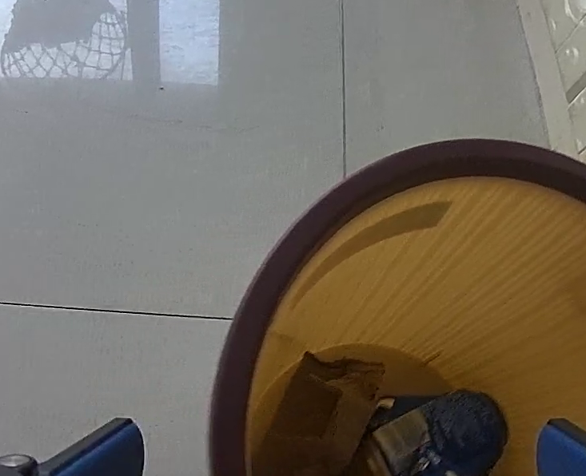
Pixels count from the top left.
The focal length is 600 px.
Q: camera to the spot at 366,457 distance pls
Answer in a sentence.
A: The camera is 389 mm from the spot at 366,457.
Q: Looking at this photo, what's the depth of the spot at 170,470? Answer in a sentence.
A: It's about 410 mm away.
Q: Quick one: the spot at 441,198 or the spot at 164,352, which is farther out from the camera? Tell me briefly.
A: the spot at 164,352
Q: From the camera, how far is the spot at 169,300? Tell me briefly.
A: 462 mm from the camera.
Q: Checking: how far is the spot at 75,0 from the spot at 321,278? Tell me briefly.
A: Close to 475 mm.
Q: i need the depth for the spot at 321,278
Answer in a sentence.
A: Its depth is about 268 mm.
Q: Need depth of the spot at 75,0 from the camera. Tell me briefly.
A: 569 mm or so.
